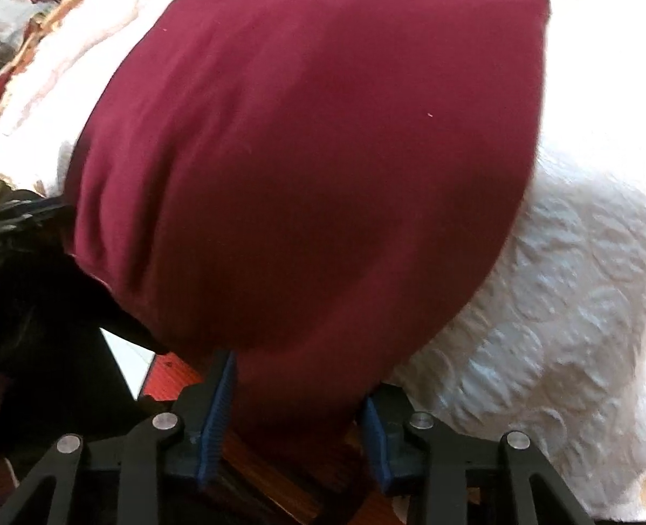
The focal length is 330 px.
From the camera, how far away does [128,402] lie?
29.1 cm

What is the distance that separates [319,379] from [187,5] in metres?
0.347

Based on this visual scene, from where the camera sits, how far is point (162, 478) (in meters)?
0.056

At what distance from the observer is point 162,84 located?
0.630 feet

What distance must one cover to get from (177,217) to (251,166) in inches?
1.97

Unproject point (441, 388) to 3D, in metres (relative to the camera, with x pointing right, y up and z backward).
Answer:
(0.045, -0.046, -0.112)

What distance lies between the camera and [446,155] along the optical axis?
0.116 m

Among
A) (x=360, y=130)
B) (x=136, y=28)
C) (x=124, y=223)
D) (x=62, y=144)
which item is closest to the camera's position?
(x=360, y=130)

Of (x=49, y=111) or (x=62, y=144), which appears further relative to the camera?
(x=49, y=111)

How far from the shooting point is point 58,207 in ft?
0.689

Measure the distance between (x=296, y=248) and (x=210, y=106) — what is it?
0.102 metres

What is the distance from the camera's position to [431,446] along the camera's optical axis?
0.069m

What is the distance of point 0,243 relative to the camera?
152mm

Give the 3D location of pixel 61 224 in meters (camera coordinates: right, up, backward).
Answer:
(-0.218, 0.034, -0.215)

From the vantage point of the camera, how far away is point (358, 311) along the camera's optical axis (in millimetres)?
120

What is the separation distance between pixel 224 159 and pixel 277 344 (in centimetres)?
9.2

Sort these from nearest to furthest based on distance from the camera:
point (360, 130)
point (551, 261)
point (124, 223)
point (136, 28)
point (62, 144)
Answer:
point (551, 261), point (360, 130), point (124, 223), point (62, 144), point (136, 28)

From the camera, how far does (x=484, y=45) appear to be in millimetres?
124

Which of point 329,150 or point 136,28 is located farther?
point 136,28

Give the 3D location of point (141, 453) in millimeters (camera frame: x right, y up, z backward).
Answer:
(-41, -45, -60)

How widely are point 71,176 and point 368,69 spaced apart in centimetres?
26.5

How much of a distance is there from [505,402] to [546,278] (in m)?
0.046

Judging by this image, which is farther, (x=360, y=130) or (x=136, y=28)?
(x=136, y=28)
